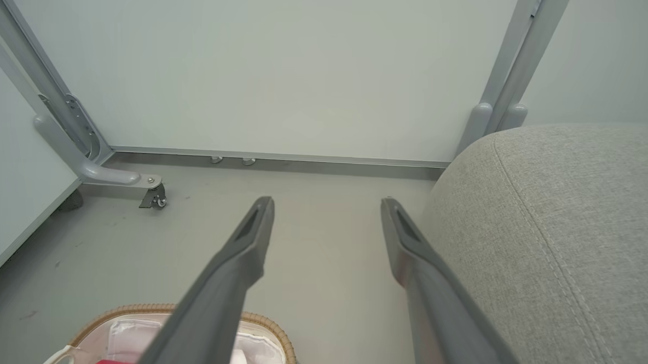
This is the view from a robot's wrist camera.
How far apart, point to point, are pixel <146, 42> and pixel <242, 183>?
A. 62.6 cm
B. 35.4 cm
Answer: B
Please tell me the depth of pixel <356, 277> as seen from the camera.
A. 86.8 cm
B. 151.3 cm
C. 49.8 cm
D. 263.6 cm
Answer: C
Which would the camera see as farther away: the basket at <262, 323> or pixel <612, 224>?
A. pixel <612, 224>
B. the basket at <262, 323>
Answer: B
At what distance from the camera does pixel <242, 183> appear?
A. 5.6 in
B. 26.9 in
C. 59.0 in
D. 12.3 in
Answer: B
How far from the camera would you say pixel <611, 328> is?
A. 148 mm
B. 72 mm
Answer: A
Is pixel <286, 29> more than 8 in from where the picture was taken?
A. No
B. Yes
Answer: B
